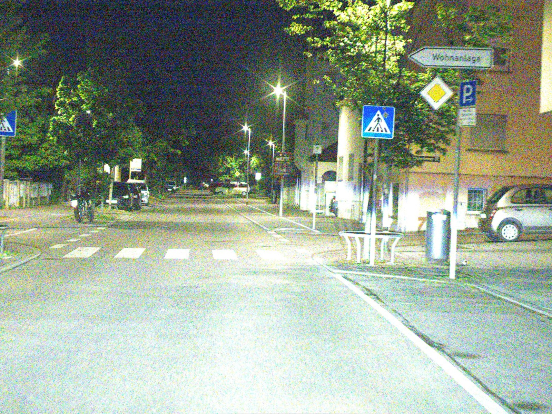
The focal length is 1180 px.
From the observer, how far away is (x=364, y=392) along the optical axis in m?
8.84

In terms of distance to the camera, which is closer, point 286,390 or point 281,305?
point 286,390

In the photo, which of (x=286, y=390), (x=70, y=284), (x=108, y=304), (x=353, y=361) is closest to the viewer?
(x=286, y=390)

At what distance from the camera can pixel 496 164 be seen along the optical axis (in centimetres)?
3903

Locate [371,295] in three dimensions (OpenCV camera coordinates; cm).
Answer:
(136, 124, 1681)

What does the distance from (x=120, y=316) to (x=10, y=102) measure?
33.4 ft

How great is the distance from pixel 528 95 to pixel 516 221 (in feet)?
31.1

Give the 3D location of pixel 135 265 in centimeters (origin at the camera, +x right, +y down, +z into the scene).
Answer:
(-255, 106, 2149)

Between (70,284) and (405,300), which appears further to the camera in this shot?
(70,284)

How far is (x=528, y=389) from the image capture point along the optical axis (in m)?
9.06

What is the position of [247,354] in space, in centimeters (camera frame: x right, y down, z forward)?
(-26, 132, 1062)

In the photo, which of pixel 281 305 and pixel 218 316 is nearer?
pixel 218 316

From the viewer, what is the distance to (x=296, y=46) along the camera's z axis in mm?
21980

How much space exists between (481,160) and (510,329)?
26.5 m

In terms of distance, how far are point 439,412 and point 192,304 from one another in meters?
7.28

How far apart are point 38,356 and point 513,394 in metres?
4.12

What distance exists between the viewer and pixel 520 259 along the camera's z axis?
973 inches

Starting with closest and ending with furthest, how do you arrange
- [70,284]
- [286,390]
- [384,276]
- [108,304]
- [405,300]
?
[286,390] < [108,304] < [405,300] < [70,284] < [384,276]

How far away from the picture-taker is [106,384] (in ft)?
29.4

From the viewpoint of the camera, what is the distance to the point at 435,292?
57.2 feet

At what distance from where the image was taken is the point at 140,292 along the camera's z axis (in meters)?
16.4

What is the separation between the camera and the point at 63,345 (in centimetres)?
1101

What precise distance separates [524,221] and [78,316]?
63.9 feet
